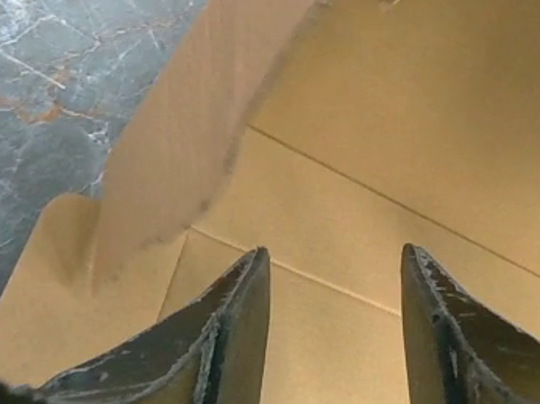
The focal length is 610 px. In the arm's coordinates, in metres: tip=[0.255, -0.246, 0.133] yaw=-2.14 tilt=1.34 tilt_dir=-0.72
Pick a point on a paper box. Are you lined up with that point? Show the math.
Paper box: pixel (448, 58)
Where the gripper would land if lowered vertically: (176, 338)
Gap right in the image ≈ 0.064 m
Gap up in the image ≈ 0.097 m
Image right, in the arm's axes = (cos(yaw), sin(yaw)) = (cos(-2.14), sin(-2.14)) = (-0.539, -0.842)
Image up, in the arm's axes = (-sin(yaw), cos(yaw)) = (0.842, -0.539)
Move = gap right · image right + gap up · image up = 0.064 · (-0.539, -0.842) + 0.097 · (0.842, -0.539) = (0.047, -0.106) m
Target = tip + move = (0.255, -0.246) + (0.047, -0.106) = (0.302, -0.352) m
Distance to move = √(0.047² + (-0.106)²) = 0.116 m
Lined up (within 0.02 m)? 0.116 ≥ 0.02, so no
